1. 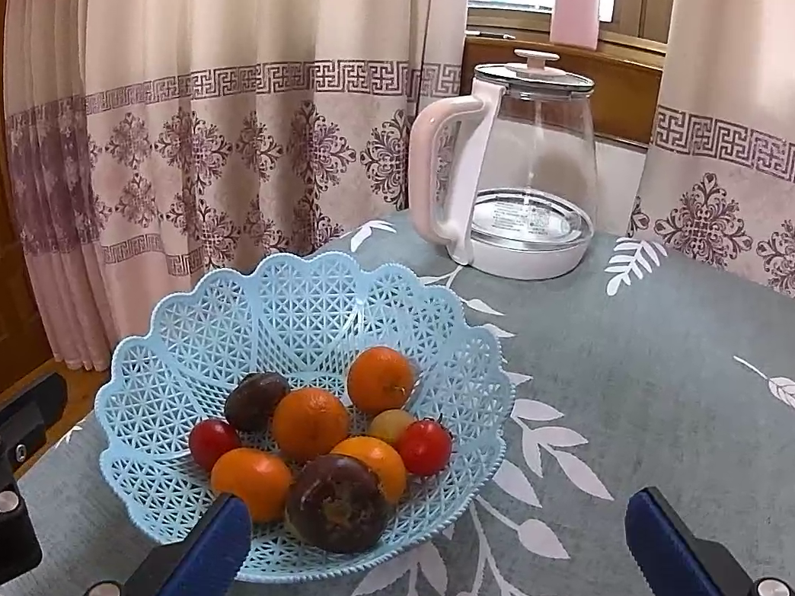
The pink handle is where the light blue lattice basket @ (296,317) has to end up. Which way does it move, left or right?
right
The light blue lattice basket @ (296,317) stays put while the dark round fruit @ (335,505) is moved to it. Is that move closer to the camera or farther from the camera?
farther
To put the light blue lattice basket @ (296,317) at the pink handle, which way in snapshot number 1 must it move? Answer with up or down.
up
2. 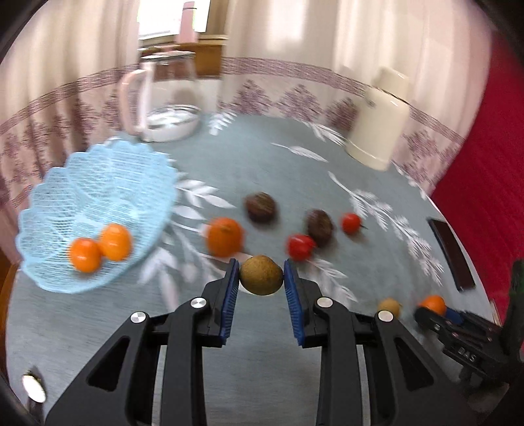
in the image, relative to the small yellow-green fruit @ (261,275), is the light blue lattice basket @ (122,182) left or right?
left
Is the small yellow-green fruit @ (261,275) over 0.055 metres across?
no
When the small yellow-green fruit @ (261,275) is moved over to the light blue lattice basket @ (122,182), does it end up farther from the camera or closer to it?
farther
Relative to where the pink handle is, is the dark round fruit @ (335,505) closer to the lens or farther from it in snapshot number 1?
closer
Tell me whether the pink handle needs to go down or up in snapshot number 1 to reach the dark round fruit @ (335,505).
down
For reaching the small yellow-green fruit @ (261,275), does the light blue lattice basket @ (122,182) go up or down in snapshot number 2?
down
